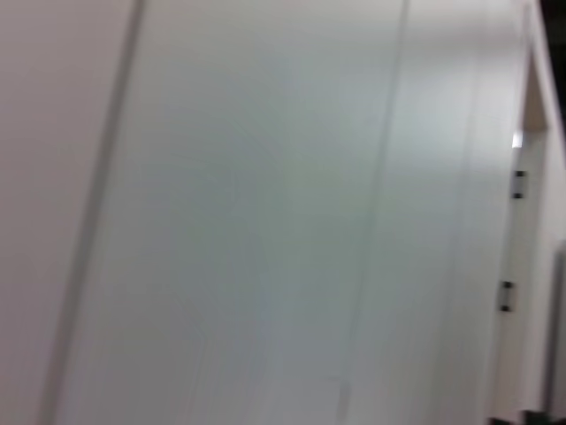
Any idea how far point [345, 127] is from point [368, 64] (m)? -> 0.074 metres.
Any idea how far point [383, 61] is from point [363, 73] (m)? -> 0.045 metres.
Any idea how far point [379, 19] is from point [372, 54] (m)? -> 0.036 metres.
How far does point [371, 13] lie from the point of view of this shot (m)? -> 0.509 metres.
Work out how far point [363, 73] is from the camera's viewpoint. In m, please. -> 0.505 metres.
